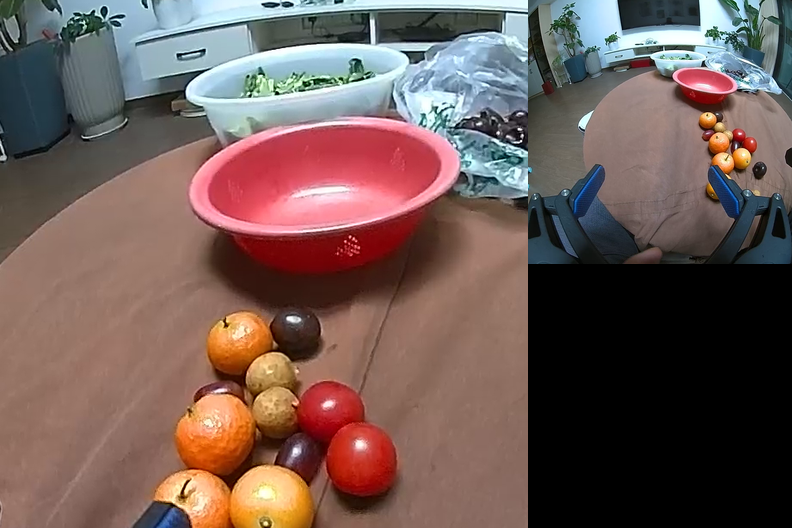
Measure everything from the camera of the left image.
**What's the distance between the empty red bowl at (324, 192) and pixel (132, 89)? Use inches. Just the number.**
91.7

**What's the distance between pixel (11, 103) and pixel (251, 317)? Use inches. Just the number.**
101.0

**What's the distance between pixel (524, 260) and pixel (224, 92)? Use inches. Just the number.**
15.9

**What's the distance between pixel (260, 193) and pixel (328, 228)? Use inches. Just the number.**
6.0

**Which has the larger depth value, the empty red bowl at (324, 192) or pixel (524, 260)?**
empty red bowl at (324, 192)

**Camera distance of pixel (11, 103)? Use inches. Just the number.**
92.2

